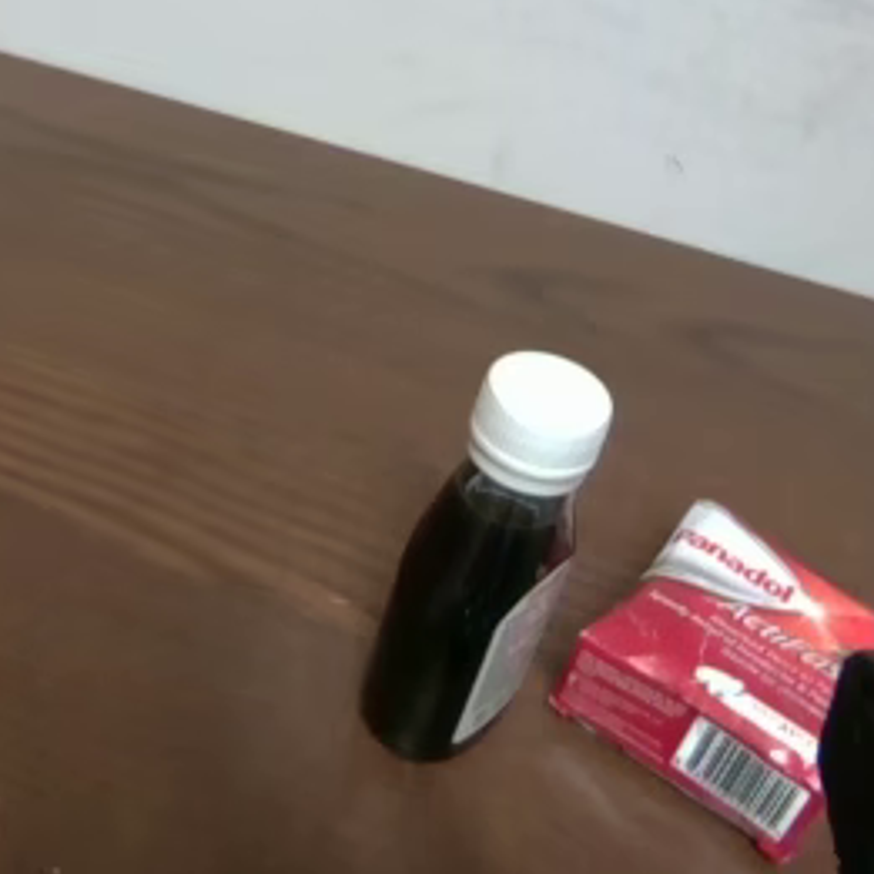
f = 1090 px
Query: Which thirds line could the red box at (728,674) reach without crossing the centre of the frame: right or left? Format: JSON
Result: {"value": "right"}
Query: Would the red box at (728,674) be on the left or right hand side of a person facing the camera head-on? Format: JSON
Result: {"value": "left"}
